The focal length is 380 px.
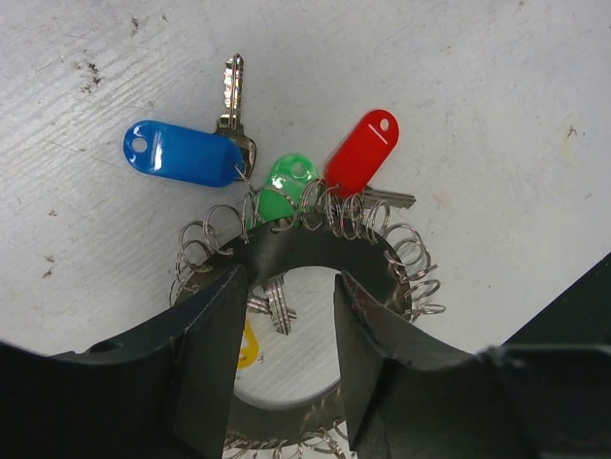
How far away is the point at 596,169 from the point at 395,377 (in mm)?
277

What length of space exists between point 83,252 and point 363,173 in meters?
0.13

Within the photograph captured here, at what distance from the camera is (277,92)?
0.558 ft

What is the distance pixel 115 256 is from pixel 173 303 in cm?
3.4

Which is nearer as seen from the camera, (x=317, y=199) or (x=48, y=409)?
(x=48, y=409)

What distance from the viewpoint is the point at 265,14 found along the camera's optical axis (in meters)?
0.16

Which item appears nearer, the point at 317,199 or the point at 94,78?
the point at 94,78

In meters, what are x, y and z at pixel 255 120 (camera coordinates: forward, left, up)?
(0.170, 0.022, 0.049)

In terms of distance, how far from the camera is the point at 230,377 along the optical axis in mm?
123

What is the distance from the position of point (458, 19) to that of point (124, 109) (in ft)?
0.54

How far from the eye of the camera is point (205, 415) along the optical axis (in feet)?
0.30

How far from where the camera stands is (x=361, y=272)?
8.10 inches

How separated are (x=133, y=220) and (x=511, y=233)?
219 millimetres

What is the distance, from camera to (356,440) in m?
0.09

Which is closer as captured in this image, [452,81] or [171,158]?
[171,158]

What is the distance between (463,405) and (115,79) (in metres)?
0.16

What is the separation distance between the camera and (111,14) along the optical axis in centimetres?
14.2

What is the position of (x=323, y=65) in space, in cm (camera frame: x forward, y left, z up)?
(17.4, -0.8, 7.4)

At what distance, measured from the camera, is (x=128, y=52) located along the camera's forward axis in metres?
0.15

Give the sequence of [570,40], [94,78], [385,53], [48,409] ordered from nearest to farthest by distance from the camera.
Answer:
1. [48,409]
2. [94,78]
3. [385,53]
4. [570,40]

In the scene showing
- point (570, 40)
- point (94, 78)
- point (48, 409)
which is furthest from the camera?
point (570, 40)

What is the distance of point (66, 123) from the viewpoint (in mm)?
146

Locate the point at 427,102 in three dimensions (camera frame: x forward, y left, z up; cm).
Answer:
(19.7, -6.3, 6.5)
